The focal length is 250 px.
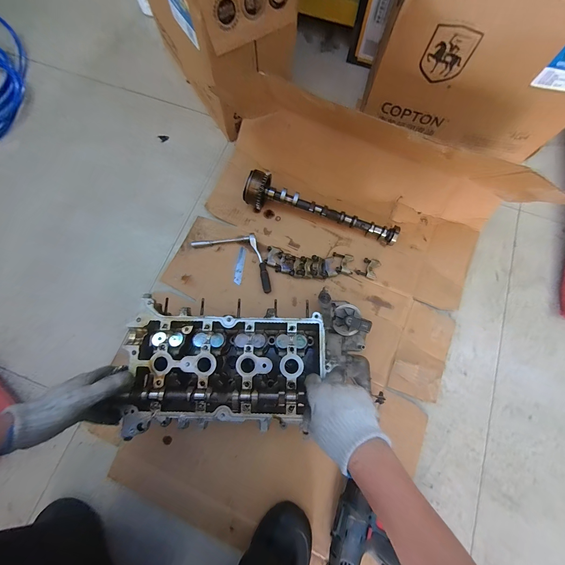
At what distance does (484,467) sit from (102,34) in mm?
1567

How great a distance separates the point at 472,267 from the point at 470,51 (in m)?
0.442

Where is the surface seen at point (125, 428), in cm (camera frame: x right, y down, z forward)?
(-25.9, 24.1, 41.9)

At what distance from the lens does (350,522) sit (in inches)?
17.34

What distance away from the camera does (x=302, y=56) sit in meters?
0.882

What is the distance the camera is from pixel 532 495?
19.46 inches

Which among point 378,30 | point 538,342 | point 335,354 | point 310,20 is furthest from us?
point 310,20

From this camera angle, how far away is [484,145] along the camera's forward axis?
0.668 metres

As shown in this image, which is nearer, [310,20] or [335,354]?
[335,354]

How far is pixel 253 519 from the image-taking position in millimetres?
475

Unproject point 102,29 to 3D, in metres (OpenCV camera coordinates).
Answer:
(-0.584, -0.821, 0.821)

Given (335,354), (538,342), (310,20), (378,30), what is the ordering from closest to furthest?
1. (335,354)
2. (538,342)
3. (378,30)
4. (310,20)

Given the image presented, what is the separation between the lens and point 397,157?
1.959 ft

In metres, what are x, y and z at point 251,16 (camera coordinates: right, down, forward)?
(-0.061, -0.519, 0.495)

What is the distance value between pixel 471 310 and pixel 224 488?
0.650m

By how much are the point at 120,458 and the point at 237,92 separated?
83.2 centimetres

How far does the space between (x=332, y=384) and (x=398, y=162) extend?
1.749ft

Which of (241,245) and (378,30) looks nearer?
(241,245)

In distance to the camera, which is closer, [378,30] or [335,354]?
[335,354]

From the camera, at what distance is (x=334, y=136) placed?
61.3 centimetres

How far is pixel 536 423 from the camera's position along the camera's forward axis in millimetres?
527

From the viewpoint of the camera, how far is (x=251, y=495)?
48.6 centimetres

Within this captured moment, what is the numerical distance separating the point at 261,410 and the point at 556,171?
98.3 cm
